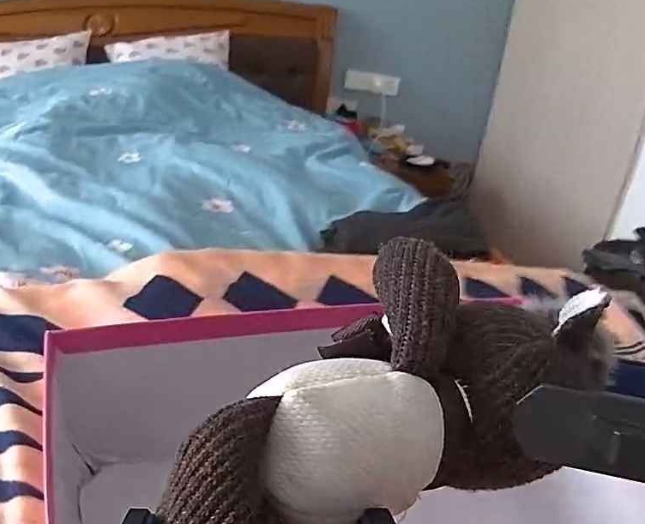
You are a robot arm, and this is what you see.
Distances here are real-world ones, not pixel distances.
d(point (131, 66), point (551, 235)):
5.6 feet.
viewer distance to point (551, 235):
6.8 feet.
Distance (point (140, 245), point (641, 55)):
6.0 feet.
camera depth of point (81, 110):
4.2 feet.
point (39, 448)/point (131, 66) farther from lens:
Point (131, 66).
